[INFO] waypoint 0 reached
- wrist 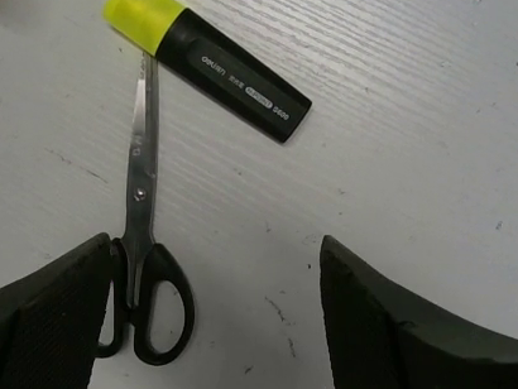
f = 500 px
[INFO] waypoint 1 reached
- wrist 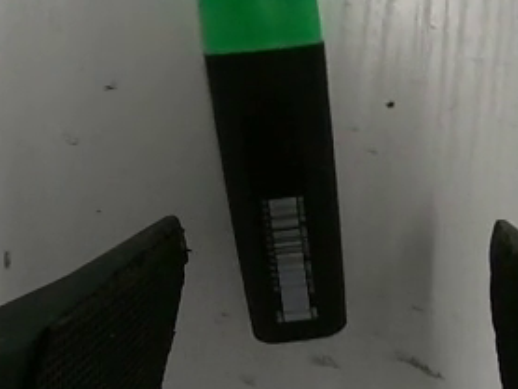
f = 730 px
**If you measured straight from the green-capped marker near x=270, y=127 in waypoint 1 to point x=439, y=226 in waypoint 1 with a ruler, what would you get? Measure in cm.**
5.2

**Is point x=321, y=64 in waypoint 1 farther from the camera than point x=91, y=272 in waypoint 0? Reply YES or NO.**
YES

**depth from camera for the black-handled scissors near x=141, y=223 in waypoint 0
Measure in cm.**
24.7

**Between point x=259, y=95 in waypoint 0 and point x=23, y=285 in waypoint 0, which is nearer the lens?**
point x=23, y=285 in waypoint 0

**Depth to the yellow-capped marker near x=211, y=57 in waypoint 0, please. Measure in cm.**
22.3

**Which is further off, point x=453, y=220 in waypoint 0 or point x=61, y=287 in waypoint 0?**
point x=453, y=220 in waypoint 0

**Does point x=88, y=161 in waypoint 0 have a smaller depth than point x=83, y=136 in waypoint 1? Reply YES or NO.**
NO

